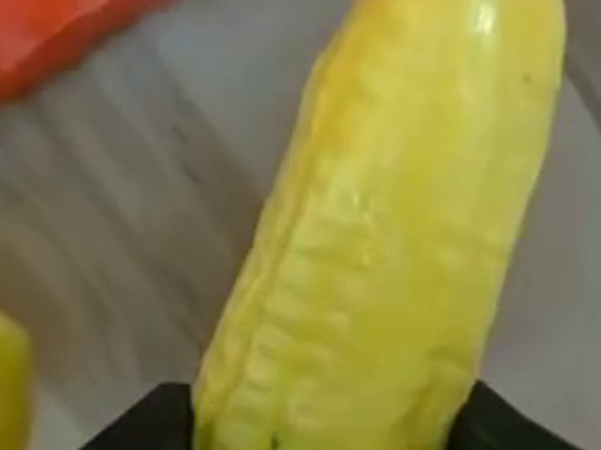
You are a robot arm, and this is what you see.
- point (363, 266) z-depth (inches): 3.4
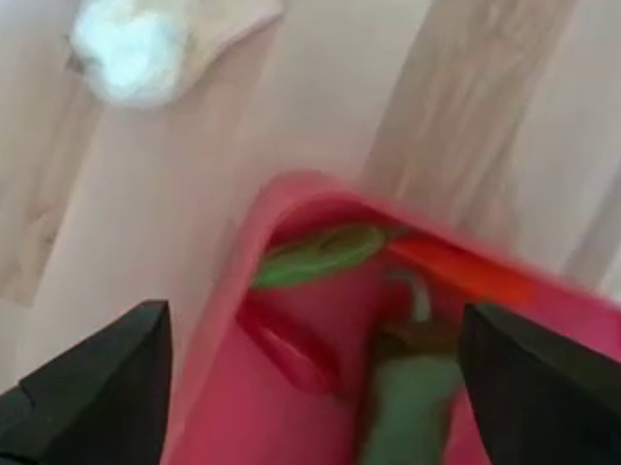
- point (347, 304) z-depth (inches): 9.6
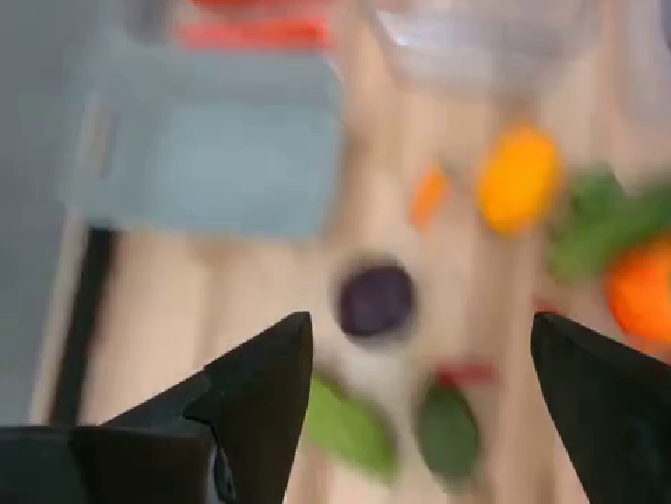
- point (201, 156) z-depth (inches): 16.8
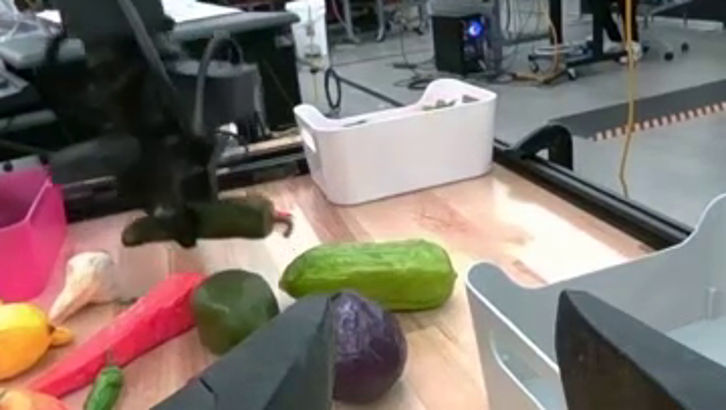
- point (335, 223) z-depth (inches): 24.2
